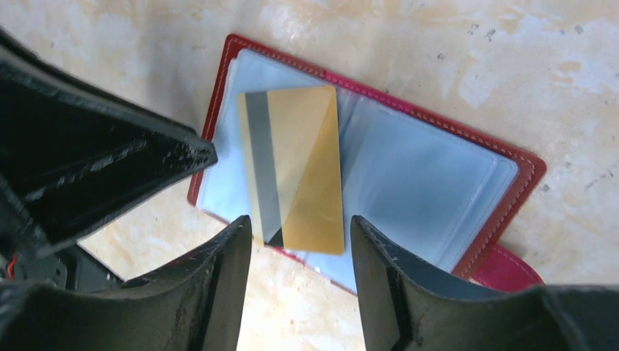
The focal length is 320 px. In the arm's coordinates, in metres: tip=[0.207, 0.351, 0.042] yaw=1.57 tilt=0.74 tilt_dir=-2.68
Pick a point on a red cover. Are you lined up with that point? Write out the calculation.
Red cover: at (512, 277)
Spot straight below the gripper: (313, 211)
Gap right in the image ~ 0.094 m
Gap up in the image ~ -0.022 m
Image right, in the arm's axes = (cos(yaw), sin(yaw)) = (cos(1.57), sin(1.57)) = (0.001, 1.000)
Image up, in the arm's axes = (-sin(yaw), cos(yaw)) = (-1.000, 0.001)
Move = gap right * image right + gap up * image up = 0.094 * (0.001, 1.000) + (-0.022) * (-1.000, 0.001) = (0.022, 0.094) m
Goal = tip + move = (0.207, 0.351) + (0.022, 0.094) = (0.229, 0.445) m
Distance to move = sqrt(0.022**2 + 0.094**2) = 0.097 m
Lined up (within 0.02 m)? 0.097 >= 0.02, so no
